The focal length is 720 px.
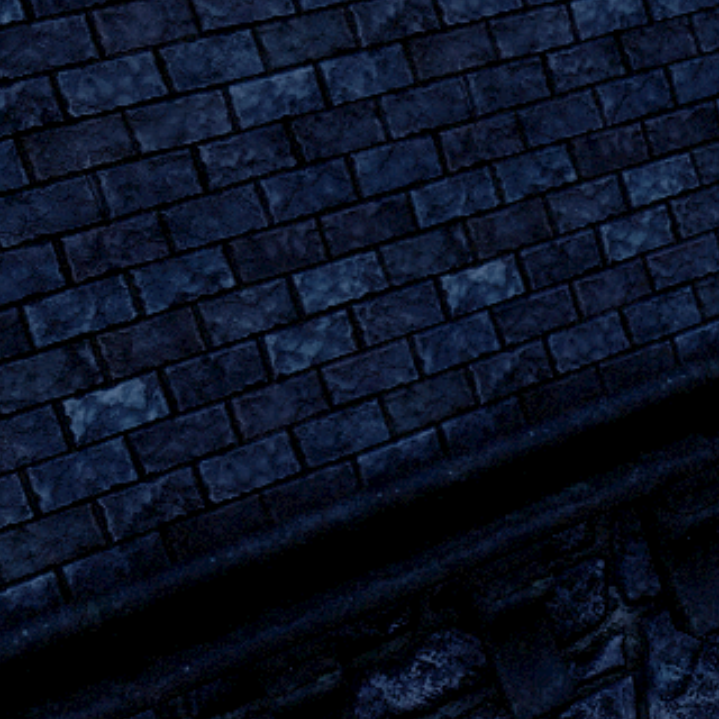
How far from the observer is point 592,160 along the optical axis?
122 inches

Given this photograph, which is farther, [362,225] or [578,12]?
[578,12]

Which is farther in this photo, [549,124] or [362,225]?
[549,124]

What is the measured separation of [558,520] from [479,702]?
3.46 ft

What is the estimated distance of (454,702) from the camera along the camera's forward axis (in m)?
3.34

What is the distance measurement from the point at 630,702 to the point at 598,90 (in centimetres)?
294

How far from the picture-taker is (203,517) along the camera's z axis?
269 cm

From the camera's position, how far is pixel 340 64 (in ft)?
9.52

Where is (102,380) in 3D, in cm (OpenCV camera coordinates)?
(-93, 8, 265)

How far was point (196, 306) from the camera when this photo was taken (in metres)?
2.73

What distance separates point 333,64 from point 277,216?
651 mm

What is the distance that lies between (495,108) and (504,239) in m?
0.54

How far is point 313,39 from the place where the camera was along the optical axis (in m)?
2.89

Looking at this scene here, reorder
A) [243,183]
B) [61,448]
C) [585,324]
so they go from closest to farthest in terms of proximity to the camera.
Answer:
1. [61,448]
2. [243,183]
3. [585,324]

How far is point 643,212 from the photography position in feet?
10.3

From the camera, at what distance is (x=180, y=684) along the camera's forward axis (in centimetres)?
270

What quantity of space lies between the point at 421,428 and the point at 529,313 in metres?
0.67

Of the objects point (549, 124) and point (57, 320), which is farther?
point (549, 124)

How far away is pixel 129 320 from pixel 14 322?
39 cm

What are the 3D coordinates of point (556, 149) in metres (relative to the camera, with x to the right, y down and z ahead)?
(0.83, -0.88, 3.07)

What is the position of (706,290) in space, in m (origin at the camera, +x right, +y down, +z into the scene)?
(1.55, -0.30, 3.17)

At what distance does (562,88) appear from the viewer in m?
3.09

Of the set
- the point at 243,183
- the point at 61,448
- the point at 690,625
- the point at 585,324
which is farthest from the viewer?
the point at 690,625
